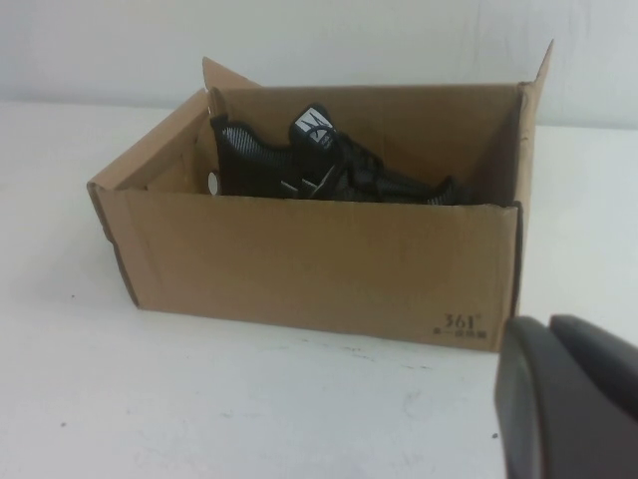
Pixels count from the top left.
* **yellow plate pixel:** No yellow plate in this image
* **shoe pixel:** (x=290, y=165)
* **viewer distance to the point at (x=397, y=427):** 0.398 meters
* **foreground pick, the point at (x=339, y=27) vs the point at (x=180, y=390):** The point at (x=180, y=390)
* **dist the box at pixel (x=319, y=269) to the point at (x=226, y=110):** 0.263 meters
